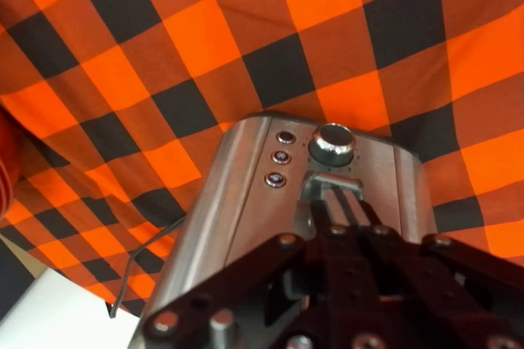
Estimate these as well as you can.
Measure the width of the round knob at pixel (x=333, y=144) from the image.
2.6 cm.

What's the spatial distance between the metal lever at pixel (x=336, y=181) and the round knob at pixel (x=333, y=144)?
3.1 cm.

